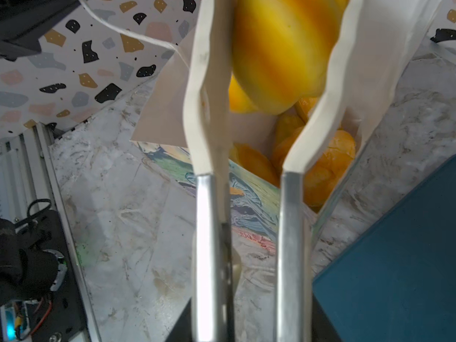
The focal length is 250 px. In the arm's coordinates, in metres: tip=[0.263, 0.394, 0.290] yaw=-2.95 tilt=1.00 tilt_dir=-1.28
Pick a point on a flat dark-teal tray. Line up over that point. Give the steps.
Flat dark-teal tray: pixel (439, 280)
Spot straight below the gripper: (284, 308)
Error right in the image ≈ 0.193 m
Error up in the image ≈ 0.029 m
Image right, in the arm's axes = (cos(yaw), sin(yaw)) = (cos(-2.95), sin(-2.95)) = (-0.982, -0.190)
Image up, in the arm's axes = (-sin(yaw), cos(yaw)) = (0.190, -0.982)
Move = error right · image right + error up · image up = 0.193 · (-0.982, -0.190) + 0.029 · (0.190, -0.982) = (-0.184, -0.065) m
Goal = tip + move = (0.263, 0.394) + (-0.184, -0.065) = (0.079, 0.329) m
Length of the move = √((-0.184)² + (-0.065)²) = 0.195 m
Lined up already (within 0.02 m)? 0.195 ≥ 0.02, so no
